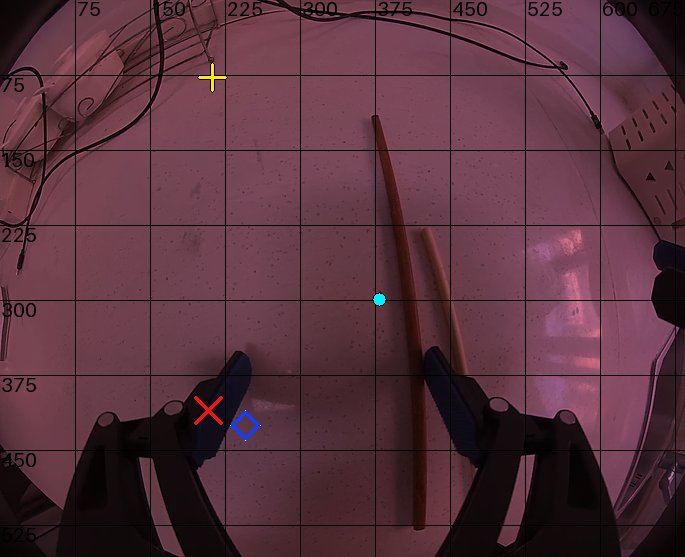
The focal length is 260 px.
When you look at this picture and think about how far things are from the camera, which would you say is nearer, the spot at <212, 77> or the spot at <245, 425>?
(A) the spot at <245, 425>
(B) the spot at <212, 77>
A

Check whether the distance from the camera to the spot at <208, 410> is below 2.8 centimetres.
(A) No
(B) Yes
A

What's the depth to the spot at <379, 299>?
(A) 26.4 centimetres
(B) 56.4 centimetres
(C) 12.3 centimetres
C

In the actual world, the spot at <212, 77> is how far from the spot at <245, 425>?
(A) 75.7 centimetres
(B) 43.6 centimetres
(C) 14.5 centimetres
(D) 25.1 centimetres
D

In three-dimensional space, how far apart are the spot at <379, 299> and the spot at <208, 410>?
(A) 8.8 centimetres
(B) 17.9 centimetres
A

